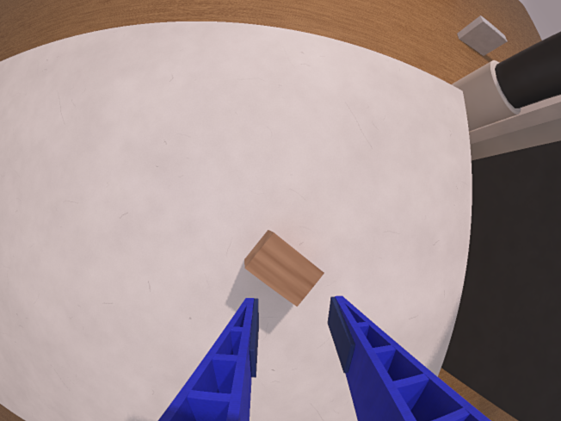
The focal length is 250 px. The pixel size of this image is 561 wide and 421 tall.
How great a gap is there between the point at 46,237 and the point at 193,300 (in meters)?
0.155

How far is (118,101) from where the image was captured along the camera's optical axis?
0.556 ft

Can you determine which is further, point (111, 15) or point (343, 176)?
point (111, 15)

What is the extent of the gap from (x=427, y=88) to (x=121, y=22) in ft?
4.900

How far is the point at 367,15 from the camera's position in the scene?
109.6 cm

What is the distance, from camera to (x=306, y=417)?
0.620 ft

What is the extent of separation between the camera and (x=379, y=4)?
1.119 meters

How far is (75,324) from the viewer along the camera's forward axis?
15.6 centimetres

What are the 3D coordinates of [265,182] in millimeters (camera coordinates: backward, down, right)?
(-188, -22, -11)

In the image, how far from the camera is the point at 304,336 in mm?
190

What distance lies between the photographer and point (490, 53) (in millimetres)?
1317

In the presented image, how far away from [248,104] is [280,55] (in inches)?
2.36

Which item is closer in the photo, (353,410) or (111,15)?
(353,410)

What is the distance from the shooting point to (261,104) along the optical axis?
18.9 centimetres

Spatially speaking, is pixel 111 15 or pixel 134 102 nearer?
pixel 134 102

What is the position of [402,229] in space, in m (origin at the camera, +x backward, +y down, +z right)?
(-0.207, 0.017, 0.111)

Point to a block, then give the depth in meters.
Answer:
[282, 268], 0.155 meters
